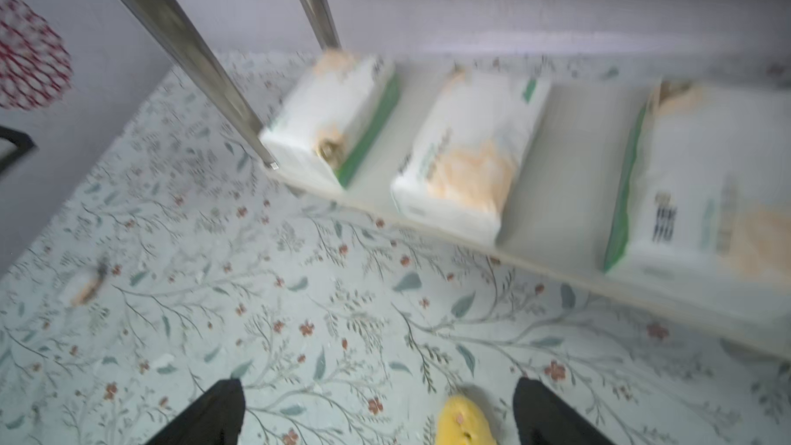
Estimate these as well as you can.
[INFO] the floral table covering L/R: Left
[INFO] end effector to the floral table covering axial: 18 cm
